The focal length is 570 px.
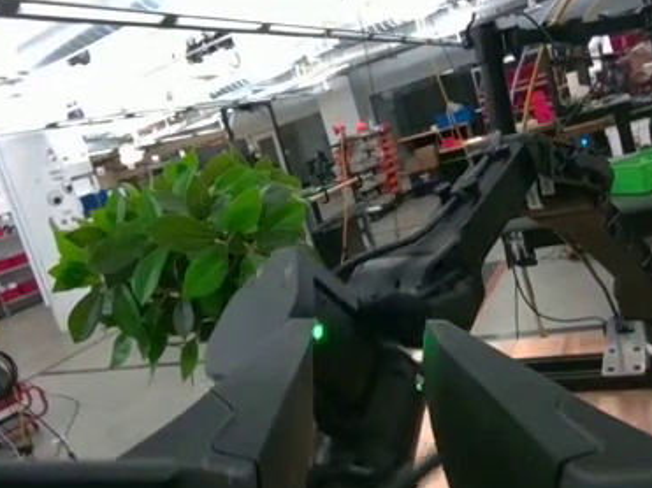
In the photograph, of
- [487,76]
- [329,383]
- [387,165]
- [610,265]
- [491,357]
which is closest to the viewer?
[491,357]

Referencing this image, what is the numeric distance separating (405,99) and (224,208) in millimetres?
5412

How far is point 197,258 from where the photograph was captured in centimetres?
40.3

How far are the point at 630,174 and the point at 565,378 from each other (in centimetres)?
55.7

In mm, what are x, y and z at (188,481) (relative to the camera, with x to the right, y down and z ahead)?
(-9, 15, 35)

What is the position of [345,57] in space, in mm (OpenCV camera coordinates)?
(186, -1836, 5591)

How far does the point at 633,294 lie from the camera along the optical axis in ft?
2.325

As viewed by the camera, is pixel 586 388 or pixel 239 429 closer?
pixel 239 429

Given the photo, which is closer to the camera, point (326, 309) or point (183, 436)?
point (183, 436)

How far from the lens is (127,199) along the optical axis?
446 millimetres

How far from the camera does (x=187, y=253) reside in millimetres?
406

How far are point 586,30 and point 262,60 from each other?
4.640 metres

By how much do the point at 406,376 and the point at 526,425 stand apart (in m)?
0.259

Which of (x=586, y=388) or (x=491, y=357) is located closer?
(x=491, y=357)

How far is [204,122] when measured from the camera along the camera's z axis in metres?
5.620

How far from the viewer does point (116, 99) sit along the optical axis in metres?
5.442

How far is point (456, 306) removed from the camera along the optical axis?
34.4 cm

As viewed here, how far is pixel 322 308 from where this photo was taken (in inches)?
12.23

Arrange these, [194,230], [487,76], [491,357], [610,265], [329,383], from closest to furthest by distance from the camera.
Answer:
1. [491,357]
2. [329,383]
3. [194,230]
4. [610,265]
5. [487,76]

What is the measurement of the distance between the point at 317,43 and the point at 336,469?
224.13 inches

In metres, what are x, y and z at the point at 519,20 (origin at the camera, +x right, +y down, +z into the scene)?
(0.420, -0.487, 1.240)

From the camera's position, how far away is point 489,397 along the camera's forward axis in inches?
2.91
